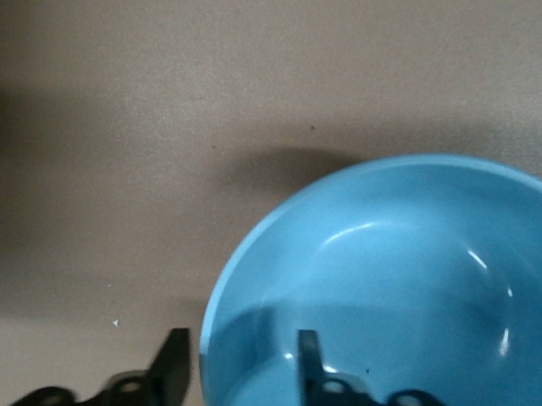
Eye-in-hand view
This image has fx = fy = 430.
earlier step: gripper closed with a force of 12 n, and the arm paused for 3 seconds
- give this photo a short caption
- gripper over a blue bowl
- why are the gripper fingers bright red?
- they aren't red, the gripper fingers are black.
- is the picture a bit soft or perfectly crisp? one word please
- soft
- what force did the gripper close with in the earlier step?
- it closed with a force of 12 n.
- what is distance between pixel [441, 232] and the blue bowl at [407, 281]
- 24 mm
